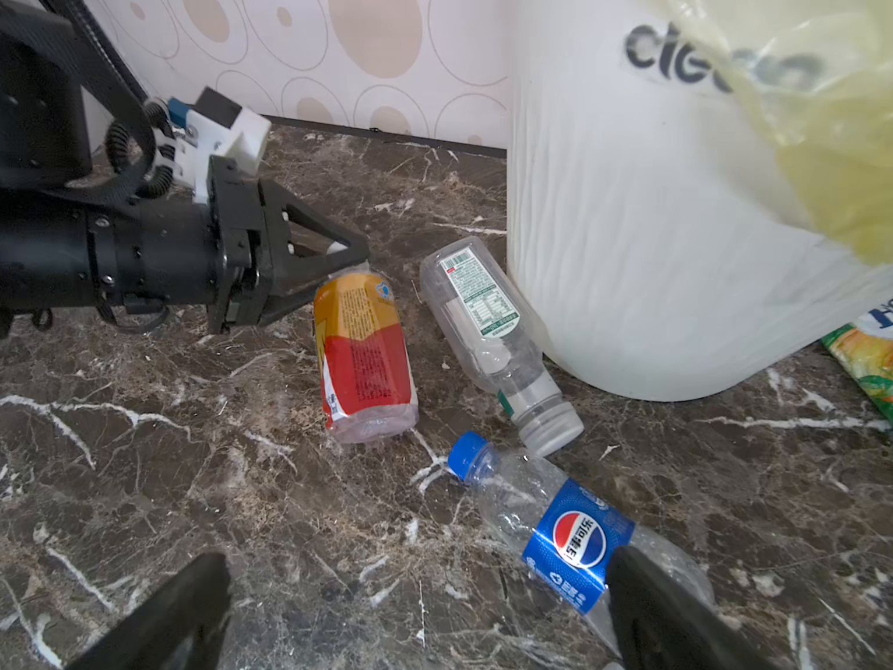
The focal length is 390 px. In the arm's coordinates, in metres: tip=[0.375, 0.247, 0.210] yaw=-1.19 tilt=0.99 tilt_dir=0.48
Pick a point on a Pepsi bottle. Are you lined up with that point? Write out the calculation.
Pepsi bottle: pixel (568, 532)
Going straight down, the gripper lands at: (457, 577)
Error right in the picture: about 0.065 m
Error up in the picture: about 0.019 m
Picture right, in the arm's axes = (cos(yaw), sin(yaw)) = (cos(-1.19), sin(-1.19)) = (0.372, -0.928)
Picture up, in the arm's axes = (-sin(yaw), cos(yaw)) = (0.928, 0.372)
Move = error right * picture right + error up * picture up = 0.065 * (0.372, -0.928) + 0.019 * (0.928, 0.372) = (0.042, -0.053) m
New position = tip + move = (0.375, 0.247) + (0.042, -0.053) = (0.417, 0.194) m
Distance to move = sqrt(0.042^2 + (-0.053)^2) = 0.068 m
Lined up (within 0.02 m)? 0.068 >= 0.02, so no
